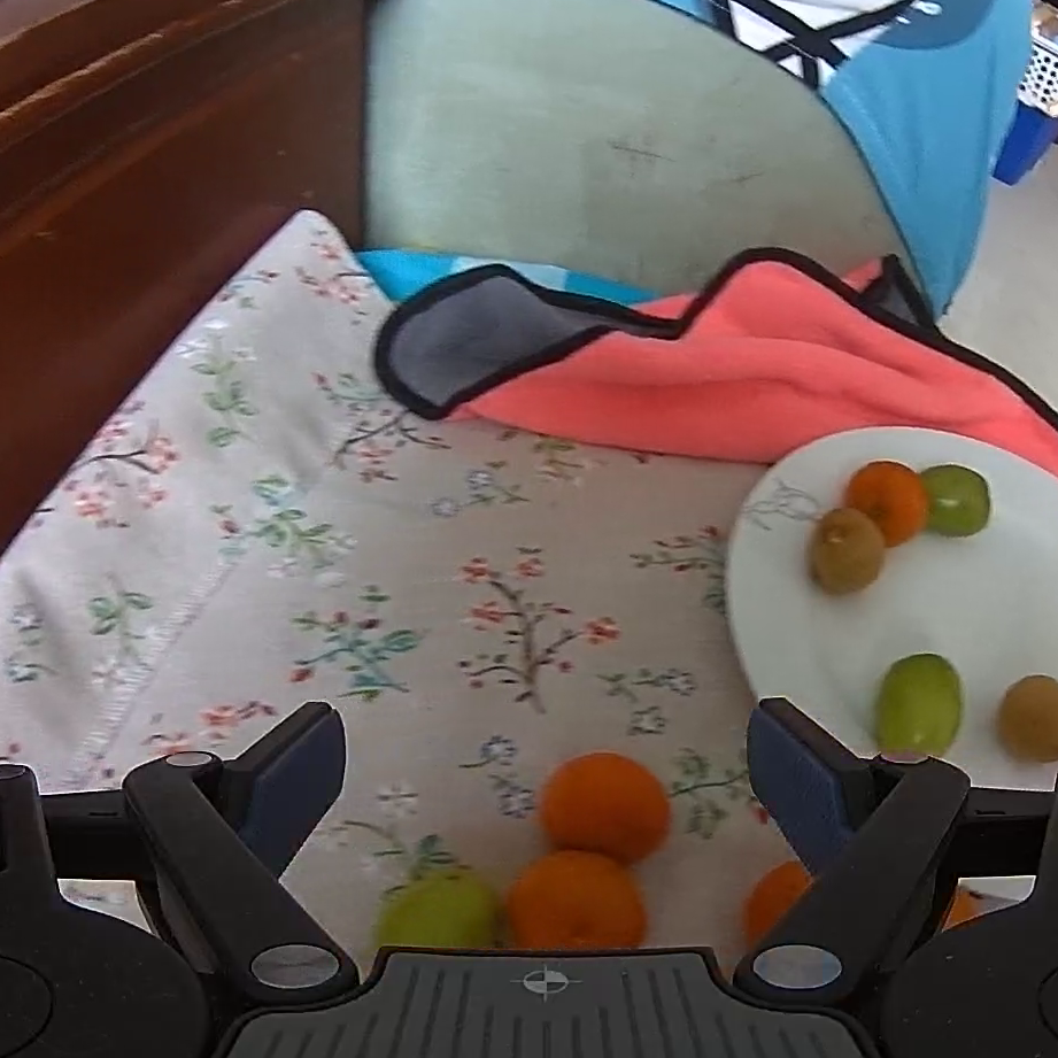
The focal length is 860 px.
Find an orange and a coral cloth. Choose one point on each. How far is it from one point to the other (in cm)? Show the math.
Orange: at (601, 802), depth ≈ 20.6 cm
Coral cloth: at (779, 356), depth ≈ 33.3 cm
Offset in the image plane ≈ 15.7 cm
Depth offset = 33.3 - 20.6 = 12.7 cm
Straight-line distance = √(offset in the image plane² + depth offset²) = √(15.7² + 12.7²) = 20.2 cm
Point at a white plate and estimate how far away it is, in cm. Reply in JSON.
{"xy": [1053, 589], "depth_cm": 30.0}
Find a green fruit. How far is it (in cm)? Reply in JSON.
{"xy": [920, 693], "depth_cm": 23.4}
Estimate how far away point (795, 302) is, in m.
0.347
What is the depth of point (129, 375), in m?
0.275
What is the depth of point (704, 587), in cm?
29.2
